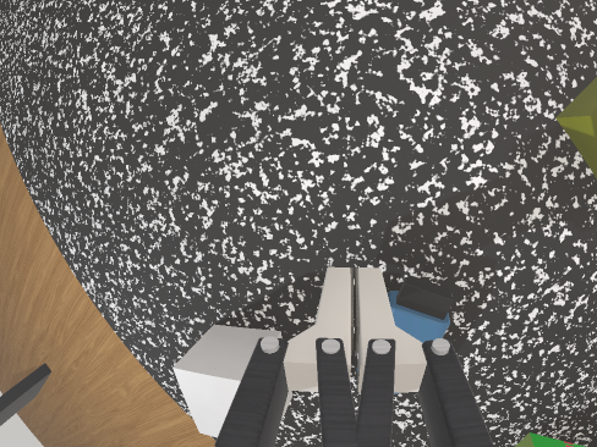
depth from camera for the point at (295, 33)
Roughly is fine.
By my estimate, the point at (295, 33) is 4 inches from the camera.
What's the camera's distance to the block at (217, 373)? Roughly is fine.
The camera's distance to the block at (217, 373) comes out to 5 inches.
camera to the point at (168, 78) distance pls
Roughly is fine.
From the viewpoint of this photo, the point at (168, 78) is 5 inches away.
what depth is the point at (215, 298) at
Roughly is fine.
The camera is separated from the point at (215, 298) by 6 inches.
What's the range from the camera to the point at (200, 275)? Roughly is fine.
Looking through the camera, the point at (200, 275) is about 6 inches away.
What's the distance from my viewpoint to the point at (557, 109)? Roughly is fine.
The estimated depth of the point at (557, 109) from the camera is 3 inches.
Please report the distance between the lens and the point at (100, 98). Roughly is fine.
The camera's distance to the point at (100, 98) comes out to 6 inches.
